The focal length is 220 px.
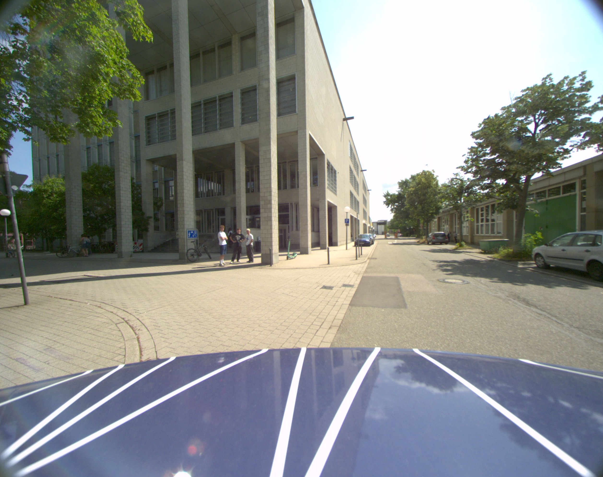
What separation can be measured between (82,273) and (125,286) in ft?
15.5

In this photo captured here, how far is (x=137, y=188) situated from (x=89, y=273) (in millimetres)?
17975

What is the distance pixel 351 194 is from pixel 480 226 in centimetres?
2000

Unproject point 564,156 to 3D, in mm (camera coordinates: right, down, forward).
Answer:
(10107, -3139, 8235)

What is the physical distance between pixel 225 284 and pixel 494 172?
15199 mm

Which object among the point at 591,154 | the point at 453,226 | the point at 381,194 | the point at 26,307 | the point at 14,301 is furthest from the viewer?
the point at 381,194

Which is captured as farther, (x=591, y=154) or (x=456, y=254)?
(x=456, y=254)

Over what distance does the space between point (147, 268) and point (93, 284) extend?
367 cm

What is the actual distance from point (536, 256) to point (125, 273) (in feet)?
56.1

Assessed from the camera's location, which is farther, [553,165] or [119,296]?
[553,165]

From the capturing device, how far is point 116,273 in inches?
359

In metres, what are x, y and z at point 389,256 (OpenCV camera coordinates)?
(6.17, 1.25, 15.09)

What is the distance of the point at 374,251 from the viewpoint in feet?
61.9

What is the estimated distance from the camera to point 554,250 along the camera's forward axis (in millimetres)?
7672

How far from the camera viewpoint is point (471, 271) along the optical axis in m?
8.87

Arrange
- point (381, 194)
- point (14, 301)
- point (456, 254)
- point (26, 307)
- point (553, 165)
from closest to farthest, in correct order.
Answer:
point (26, 307) < point (14, 301) < point (553, 165) < point (456, 254) < point (381, 194)

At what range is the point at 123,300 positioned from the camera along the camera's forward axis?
17.5 feet

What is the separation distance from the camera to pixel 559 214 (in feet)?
42.1

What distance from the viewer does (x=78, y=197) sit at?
16.5m

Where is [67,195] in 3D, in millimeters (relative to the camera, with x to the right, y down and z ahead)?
(-17005, -3113, 16129)

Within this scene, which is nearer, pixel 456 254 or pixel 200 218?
pixel 456 254

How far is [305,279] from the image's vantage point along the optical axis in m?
8.03

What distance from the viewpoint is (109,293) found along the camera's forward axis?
5.95 m
